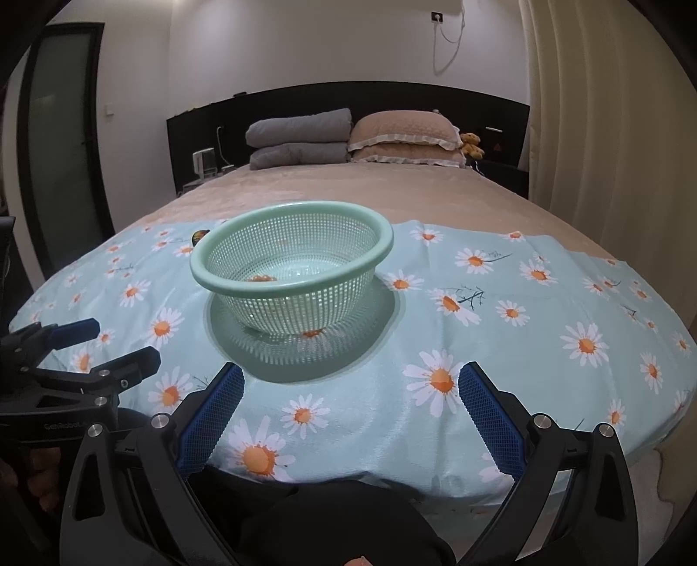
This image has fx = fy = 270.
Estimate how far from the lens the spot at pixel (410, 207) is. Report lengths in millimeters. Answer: 580
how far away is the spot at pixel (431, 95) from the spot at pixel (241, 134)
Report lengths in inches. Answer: 57.3
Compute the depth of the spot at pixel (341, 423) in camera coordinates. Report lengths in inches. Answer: 7.2
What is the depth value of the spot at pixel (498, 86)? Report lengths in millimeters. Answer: 1349
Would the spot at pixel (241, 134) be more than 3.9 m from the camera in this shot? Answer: Nope.
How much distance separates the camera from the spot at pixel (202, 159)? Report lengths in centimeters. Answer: 158.6
